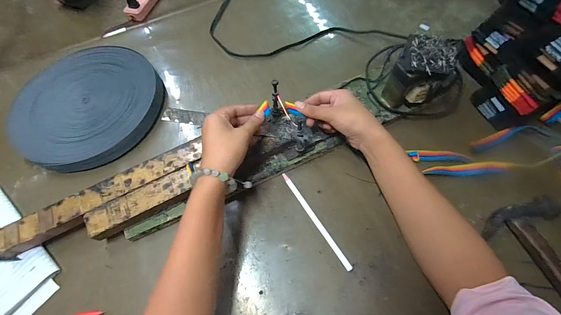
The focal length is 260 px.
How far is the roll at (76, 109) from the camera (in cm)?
47.5
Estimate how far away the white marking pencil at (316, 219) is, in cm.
38.5
